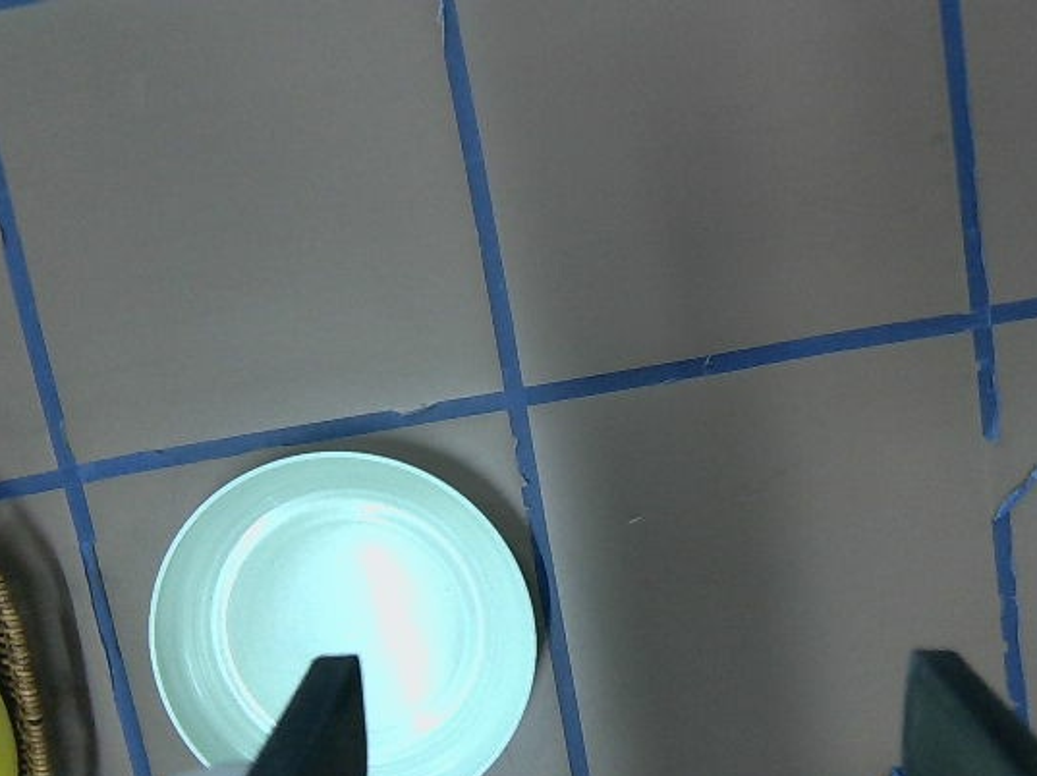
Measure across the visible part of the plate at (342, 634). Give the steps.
Physical span ≈ 19.8 cm
Edges: (164, 554), (525, 706)
Span in pixels = √((525 − 164)² + (706 − 554)²) = 392 px
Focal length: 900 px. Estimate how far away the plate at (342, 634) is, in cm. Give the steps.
Distance from the camera = focal length × physical span ÷ span in pixels = 900 × 19.8 ÷ 392 = 45.5 cm
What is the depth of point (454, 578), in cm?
47.1
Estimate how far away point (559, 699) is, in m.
0.489
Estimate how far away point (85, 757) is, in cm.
49.8
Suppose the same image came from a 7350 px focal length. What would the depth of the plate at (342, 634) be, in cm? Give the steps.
Distance from the camera = focal length × physical span ÷ span in pixels = 7350 × 19.8 ÷ 392 = 371.2 cm
